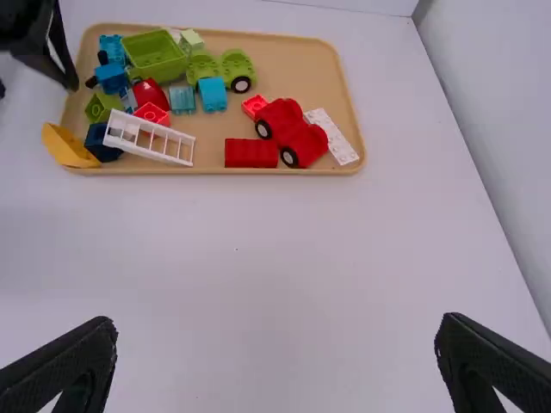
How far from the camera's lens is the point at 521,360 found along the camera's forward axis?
0.065m

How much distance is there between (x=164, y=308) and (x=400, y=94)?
0.470 meters

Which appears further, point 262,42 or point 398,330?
point 262,42

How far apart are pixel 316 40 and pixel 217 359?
49.7cm

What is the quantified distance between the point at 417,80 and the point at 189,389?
1.836 feet

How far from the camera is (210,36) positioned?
524 mm

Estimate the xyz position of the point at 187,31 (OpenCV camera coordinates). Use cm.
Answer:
(-12.7, -25.6, 47.8)

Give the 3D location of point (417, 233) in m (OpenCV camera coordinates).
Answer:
(0.174, 0.028, 0.416)

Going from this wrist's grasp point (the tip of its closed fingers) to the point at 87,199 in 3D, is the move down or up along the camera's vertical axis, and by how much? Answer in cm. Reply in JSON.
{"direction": "up", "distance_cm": 4.7}

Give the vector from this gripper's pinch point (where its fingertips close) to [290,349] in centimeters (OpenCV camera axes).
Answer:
(1.3, 10.0, 23.2)

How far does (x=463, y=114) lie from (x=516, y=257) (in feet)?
0.805

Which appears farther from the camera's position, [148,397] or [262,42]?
[262,42]

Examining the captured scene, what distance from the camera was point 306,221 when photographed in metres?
0.398

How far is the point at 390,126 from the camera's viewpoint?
501mm

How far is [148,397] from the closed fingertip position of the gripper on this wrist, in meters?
0.257

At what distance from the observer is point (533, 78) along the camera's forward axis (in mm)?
432

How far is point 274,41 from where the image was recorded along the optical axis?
0.543 meters

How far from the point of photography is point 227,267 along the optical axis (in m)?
0.356

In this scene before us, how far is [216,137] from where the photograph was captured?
1.417ft

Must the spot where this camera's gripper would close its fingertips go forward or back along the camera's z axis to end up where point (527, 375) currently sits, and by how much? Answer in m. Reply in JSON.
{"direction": "back", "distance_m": 0.033}

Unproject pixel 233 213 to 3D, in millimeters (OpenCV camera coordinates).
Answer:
(-49, 4, 387)

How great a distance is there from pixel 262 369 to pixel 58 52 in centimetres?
33.6

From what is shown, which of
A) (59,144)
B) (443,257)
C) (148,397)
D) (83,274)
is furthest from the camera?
(443,257)

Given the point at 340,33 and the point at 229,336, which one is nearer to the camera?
the point at 229,336

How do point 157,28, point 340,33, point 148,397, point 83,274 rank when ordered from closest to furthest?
point 148,397 → point 83,274 → point 157,28 → point 340,33

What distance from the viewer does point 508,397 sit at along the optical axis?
0.068m

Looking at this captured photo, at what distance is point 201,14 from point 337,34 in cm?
23.4
